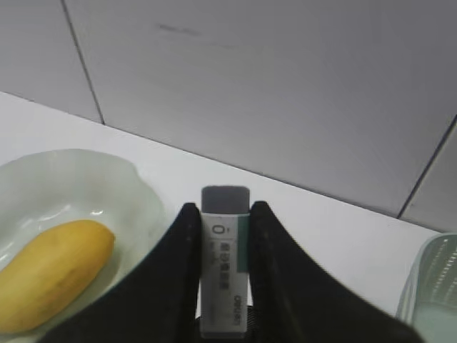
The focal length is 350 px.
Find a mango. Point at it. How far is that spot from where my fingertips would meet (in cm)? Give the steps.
Where the fingertips would meet: at (226, 231), depth ≈ 12.1 cm
Mango: at (58, 264), depth ≈ 27.6 cm
Forward = object depth - fingertip depth = 27.6 - 12.1 = 15.5 cm
Right of the fingertips ≈ -13.3 cm
Down from the fingertips ≈ 5.8 cm
Straight-line distance = √(forward² + right² + down²) = √(15.5² + (-13.3)² + 5.8²) = 21.2 cm
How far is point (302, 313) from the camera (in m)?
0.06
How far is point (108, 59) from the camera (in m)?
0.39
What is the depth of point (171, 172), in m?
0.41
